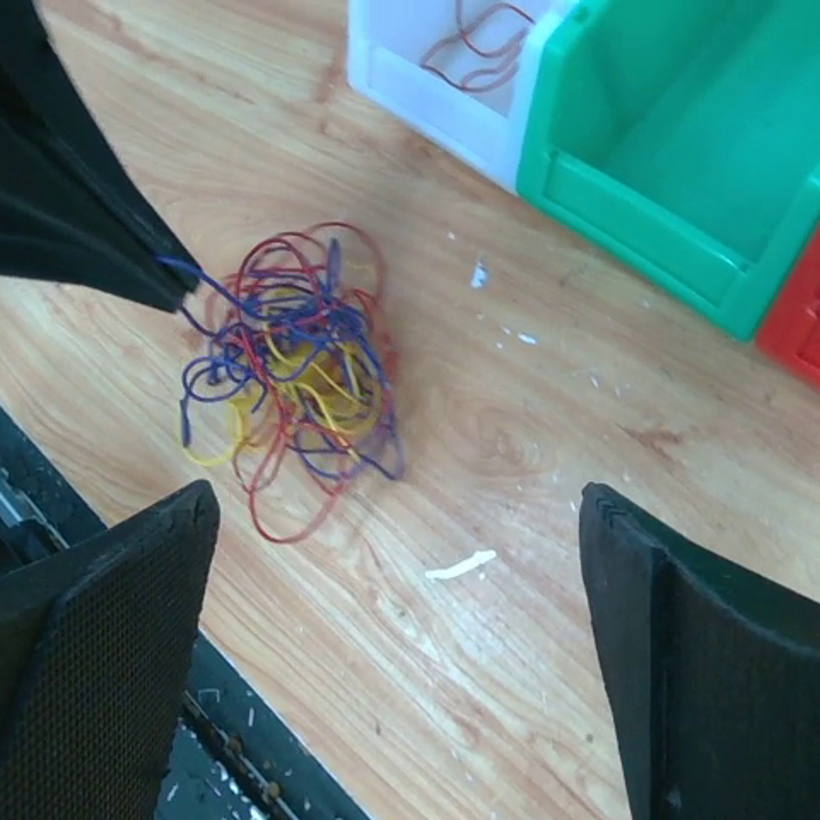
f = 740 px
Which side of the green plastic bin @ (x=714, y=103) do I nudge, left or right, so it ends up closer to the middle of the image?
right
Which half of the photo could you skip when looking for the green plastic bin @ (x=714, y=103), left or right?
left
